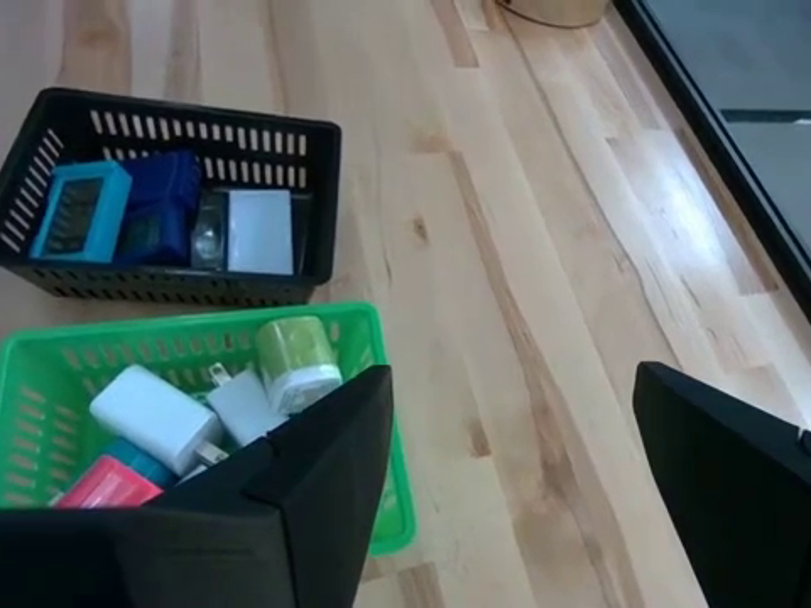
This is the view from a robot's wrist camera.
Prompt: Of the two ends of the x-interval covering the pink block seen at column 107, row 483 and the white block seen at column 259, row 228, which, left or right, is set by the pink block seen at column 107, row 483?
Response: left

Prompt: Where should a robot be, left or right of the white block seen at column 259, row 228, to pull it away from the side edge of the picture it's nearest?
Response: right

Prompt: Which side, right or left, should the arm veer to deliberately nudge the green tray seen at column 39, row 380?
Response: left

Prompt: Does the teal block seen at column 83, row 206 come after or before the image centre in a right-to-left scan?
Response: after

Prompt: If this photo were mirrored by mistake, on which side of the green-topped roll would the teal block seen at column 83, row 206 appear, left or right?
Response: right

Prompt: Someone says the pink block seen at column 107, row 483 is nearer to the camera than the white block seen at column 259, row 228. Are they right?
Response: yes

